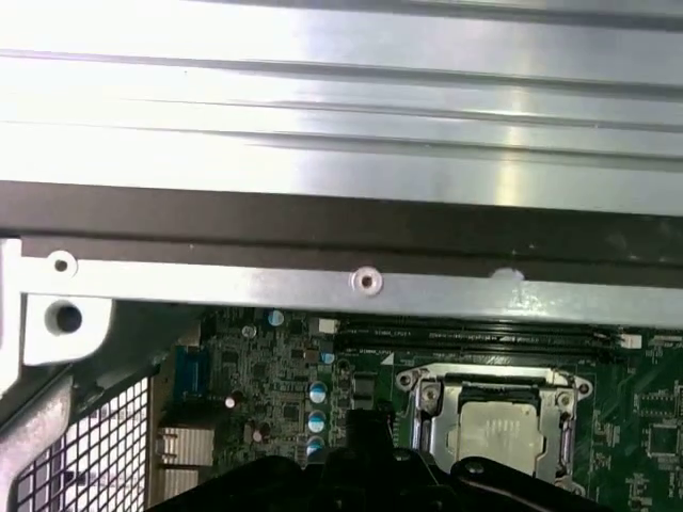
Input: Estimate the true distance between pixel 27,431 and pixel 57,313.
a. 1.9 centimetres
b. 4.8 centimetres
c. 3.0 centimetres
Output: c
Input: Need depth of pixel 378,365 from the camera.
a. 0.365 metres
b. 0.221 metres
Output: b
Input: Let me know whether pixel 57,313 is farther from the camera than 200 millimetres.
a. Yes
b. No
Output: b
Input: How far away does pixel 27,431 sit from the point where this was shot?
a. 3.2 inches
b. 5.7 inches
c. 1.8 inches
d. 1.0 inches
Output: a
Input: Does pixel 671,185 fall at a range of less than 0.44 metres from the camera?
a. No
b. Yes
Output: b
